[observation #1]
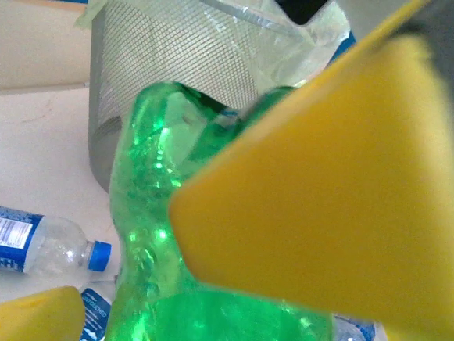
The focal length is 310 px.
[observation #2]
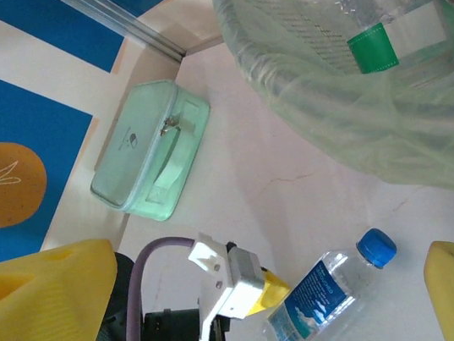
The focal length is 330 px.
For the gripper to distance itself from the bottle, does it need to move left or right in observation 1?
right
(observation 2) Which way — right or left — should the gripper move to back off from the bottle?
left
